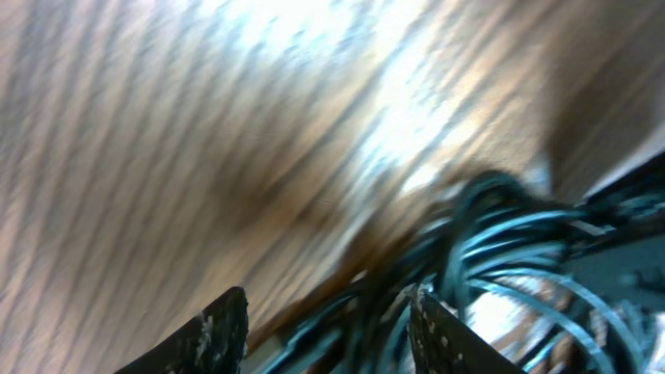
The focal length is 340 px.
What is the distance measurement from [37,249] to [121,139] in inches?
1.95

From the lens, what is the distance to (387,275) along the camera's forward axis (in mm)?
129

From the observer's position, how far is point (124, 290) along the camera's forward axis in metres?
0.121

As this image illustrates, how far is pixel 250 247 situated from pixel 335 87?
6.3cm

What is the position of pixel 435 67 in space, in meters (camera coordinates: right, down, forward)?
(0.034, -0.040, 0.111)

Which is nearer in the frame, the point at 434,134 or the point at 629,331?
the point at 434,134

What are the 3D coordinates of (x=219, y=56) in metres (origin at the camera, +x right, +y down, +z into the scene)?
(-0.035, -0.041, 0.104)

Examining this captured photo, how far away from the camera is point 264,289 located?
0.414ft

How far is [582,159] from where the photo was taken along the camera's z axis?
12.5cm

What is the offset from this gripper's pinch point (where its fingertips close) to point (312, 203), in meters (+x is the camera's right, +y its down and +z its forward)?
(-0.006, -0.028, 0.024)

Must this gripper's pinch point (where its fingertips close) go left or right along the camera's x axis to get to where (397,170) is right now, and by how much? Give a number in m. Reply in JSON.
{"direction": "right", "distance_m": 0.024}

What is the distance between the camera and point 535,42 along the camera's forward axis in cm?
11.2

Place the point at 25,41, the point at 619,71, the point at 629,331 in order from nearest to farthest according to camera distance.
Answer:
the point at 25,41 < the point at 619,71 < the point at 629,331

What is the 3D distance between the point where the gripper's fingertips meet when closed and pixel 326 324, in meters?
0.041

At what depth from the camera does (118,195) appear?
0.112m

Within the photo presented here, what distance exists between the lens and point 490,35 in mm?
110

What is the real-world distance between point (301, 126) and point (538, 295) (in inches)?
4.62

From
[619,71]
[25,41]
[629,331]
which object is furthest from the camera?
[629,331]

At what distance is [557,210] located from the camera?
0.121m

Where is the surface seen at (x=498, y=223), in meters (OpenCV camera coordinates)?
(0.060, 0.013, 0.122)

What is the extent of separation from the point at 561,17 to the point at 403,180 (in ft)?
0.246

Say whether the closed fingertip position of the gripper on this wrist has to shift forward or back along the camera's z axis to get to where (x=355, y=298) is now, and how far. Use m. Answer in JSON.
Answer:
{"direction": "forward", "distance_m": 0.035}

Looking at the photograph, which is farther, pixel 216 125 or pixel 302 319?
pixel 302 319

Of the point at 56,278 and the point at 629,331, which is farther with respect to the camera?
the point at 629,331

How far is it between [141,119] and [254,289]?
7.0 centimetres

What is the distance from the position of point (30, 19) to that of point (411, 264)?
14.4 centimetres

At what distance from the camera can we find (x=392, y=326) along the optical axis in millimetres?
130
